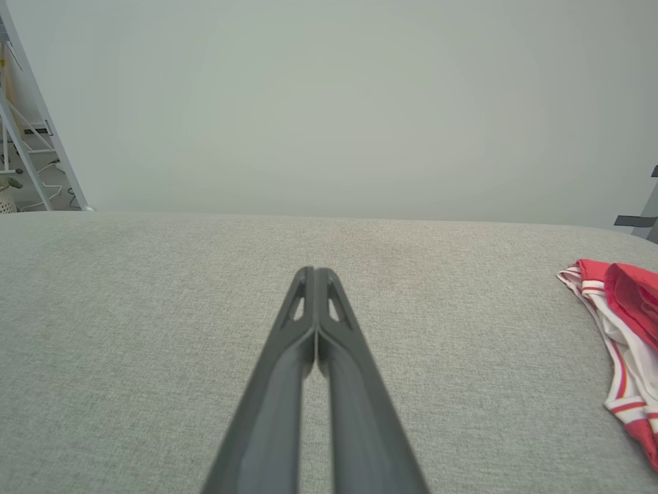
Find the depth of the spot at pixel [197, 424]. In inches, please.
8.3
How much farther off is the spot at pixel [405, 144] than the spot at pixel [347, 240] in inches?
7.7
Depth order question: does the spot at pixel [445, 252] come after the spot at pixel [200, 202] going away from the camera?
no
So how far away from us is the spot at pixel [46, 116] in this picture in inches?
26.9
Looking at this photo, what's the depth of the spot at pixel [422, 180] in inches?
25.0
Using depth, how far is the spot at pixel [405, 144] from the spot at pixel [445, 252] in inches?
11.4
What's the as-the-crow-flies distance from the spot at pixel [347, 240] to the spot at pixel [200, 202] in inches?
18.4
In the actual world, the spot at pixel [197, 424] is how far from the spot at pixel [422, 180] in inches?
21.6
